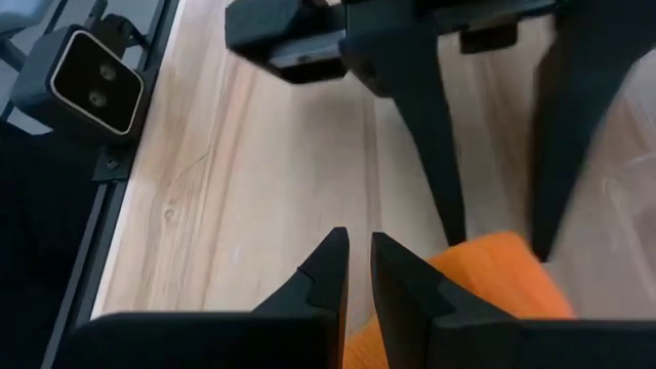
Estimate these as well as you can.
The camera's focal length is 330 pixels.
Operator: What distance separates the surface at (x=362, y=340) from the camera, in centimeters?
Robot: 11.0 centimeters, roughly.
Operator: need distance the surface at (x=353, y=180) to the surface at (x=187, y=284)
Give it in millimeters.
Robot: My estimate is 89 millimeters.
